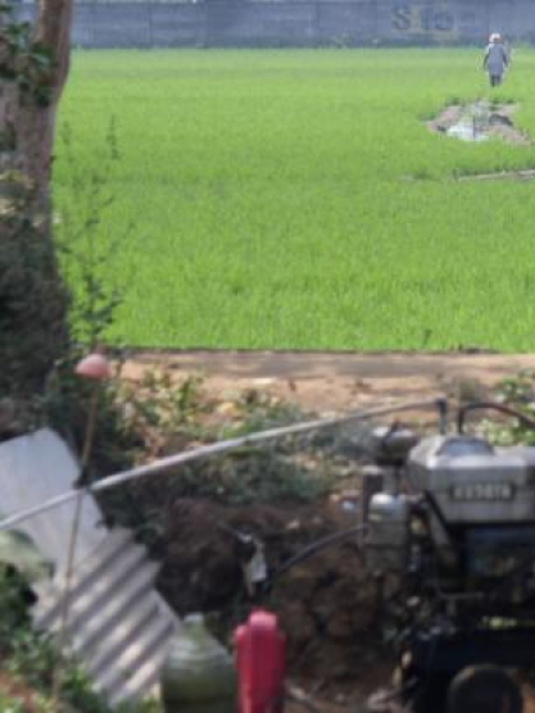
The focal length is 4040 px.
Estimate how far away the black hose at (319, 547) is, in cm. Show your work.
Endpoints: (268, 577), (362, 524)
Actual size ~ 27.4 cm
Apparent size = sqrt((362 - 268)**2 + (577 - 524)**2) = 108 px
Depth = focal length * actual size / apparent size = 4040 * 27.4 / 108 = 1025.0 cm
